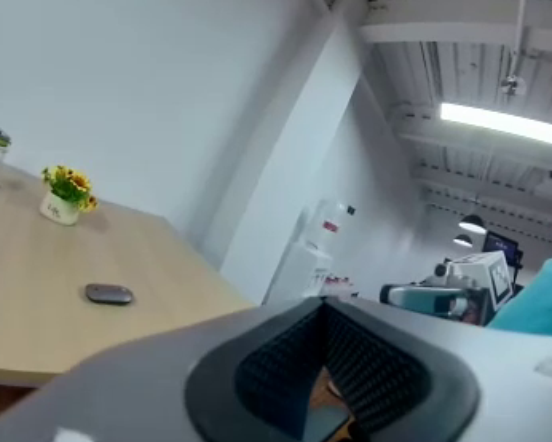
Input: distance from camera to the mouse? Measure in meters.
Output: The scene depth at the mouse is 0.49 m.
Input: What is the depth value of the surface at (318, 77)? Measure in meters.
Output: The estimated depth of the surface at (318, 77) from the camera is 1.44 m.
Input: Give me the range from the camera to the surface at (299, 292). Measure in meters.
Output: In camera coordinates, the surface at (299, 292) has a depth of 1.92 m.
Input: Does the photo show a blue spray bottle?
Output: no
